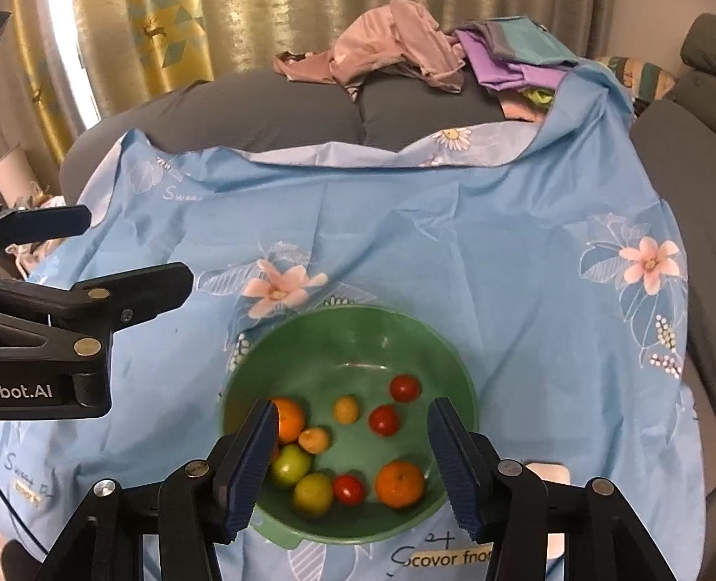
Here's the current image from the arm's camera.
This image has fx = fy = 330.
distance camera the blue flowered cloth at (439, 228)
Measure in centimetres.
The depth is 49.1 centimeters.
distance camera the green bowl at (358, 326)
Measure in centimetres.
31.1 centimeters, roughly.
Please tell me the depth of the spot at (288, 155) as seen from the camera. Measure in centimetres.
It's 58.1 centimeters away.
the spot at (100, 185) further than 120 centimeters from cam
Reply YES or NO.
NO
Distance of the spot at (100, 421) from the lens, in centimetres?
30.2 centimeters from the camera.
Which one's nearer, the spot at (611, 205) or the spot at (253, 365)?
The spot at (253, 365) is closer.
